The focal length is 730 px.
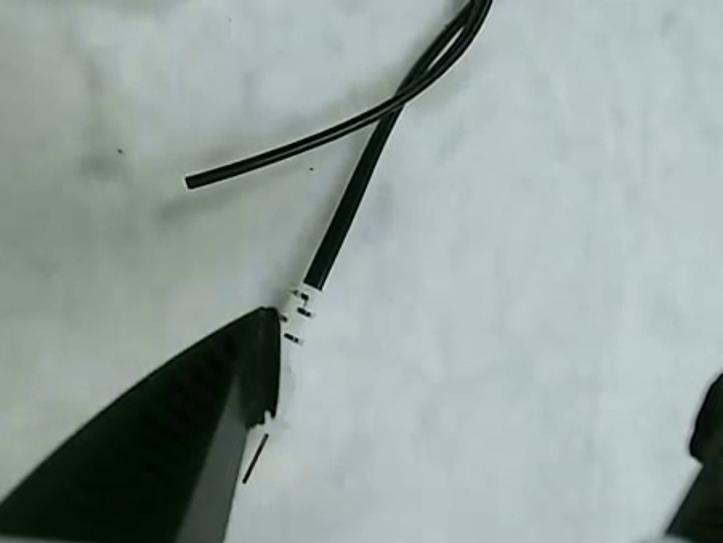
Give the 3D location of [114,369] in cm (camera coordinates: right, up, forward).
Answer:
(-6.6, -2.6, 19.3)

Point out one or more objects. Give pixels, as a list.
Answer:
- loose wire [383,106]

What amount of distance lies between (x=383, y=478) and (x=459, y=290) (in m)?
0.05

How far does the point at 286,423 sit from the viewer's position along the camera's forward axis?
19.8cm

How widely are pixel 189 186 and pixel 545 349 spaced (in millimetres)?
105

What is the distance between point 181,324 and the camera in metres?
0.19

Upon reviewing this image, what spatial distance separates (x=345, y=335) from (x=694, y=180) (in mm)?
104

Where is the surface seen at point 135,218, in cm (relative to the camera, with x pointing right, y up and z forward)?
(-6.0, 1.4, 19.1)

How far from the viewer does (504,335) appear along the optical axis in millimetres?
202

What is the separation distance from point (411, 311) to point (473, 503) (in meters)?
0.05

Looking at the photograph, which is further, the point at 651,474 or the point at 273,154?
the point at 651,474

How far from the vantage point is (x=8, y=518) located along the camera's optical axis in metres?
0.08

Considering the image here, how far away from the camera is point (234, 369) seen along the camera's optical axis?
0.376ft

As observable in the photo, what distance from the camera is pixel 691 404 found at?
208mm

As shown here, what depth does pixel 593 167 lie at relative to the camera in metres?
0.20

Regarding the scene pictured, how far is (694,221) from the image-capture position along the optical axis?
20.6 centimetres

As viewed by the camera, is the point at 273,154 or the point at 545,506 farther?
the point at 545,506
